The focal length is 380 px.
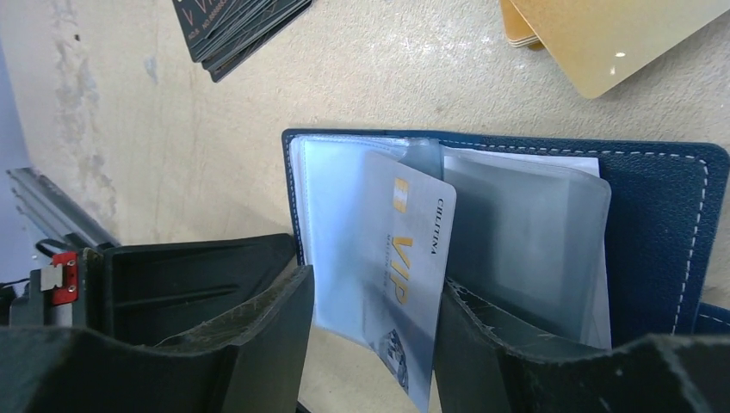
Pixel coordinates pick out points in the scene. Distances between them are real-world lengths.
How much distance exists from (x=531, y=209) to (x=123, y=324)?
15.9 cm

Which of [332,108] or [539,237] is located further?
[332,108]

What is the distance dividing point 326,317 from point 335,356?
0.038 m

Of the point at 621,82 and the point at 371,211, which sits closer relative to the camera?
the point at 621,82

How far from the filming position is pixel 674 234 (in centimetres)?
9.9

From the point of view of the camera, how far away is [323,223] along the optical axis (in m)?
0.167

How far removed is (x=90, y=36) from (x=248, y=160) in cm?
19.5

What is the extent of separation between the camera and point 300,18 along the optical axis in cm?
15.9

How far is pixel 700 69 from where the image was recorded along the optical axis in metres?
0.091

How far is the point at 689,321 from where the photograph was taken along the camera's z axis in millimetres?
101

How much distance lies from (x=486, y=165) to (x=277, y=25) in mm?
115

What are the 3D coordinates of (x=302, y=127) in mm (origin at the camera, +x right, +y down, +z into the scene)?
(-33, -39, 176)

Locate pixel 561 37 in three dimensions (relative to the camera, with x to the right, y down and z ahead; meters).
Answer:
(0.050, -0.046, 0.097)

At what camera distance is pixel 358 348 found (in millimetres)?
194

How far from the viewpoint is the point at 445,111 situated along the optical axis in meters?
0.133

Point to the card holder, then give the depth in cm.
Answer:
(663, 224), 10.0 cm

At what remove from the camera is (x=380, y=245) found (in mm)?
143

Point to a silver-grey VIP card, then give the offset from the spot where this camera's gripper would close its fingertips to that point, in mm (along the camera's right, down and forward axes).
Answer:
(405,259), offset (13, -10, -19)

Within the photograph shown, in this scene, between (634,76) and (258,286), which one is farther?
(258,286)
